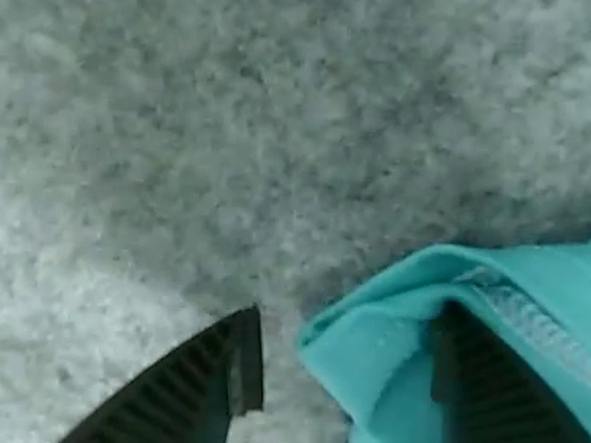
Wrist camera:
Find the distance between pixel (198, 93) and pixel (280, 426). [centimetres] 7.2
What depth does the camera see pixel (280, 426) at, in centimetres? 13.9
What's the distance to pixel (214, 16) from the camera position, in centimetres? 10.6
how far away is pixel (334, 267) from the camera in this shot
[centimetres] 12.4
